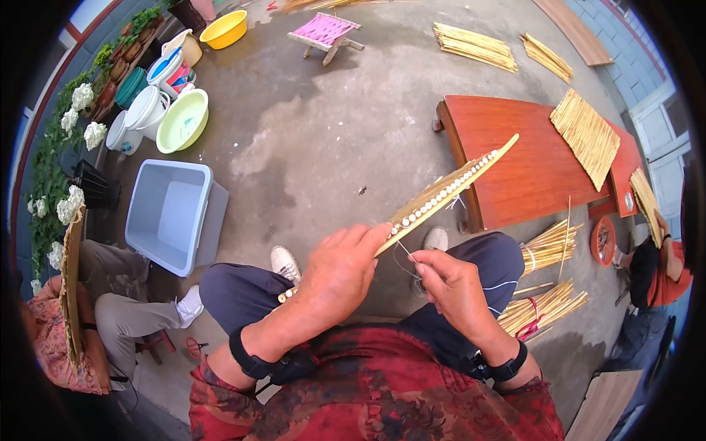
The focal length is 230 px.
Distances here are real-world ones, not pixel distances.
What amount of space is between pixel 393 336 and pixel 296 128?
81.8cm

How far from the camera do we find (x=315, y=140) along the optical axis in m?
0.836

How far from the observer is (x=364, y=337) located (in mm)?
349

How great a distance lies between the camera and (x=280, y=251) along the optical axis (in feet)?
2.387

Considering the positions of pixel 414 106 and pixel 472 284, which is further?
pixel 414 106

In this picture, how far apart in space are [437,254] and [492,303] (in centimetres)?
18.6

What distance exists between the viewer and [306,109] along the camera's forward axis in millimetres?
863

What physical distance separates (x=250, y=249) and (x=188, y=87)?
1.039 meters

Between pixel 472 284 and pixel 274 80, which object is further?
pixel 274 80

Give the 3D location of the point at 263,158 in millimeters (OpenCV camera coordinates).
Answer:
(-362, -241, 835)

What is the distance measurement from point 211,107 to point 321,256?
1.159m

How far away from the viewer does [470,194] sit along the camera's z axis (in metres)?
0.615

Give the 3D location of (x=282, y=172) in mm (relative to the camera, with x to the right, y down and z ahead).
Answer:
(-268, -173, 819)

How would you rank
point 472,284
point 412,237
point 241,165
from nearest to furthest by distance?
point 472,284 < point 412,237 < point 241,165

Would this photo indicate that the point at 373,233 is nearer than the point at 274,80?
Yes

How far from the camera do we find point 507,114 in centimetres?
60.0

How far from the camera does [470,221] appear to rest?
25.28 inches

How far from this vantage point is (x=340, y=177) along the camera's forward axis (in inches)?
31.93

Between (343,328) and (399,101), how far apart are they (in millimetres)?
861

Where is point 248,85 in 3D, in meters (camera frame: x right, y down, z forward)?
(-0.521, -0.659, 0.895)

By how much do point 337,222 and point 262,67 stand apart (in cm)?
90.2

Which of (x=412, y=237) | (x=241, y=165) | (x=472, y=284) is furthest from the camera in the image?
(x=241, y=165)

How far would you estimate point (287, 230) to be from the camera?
2.604 feet
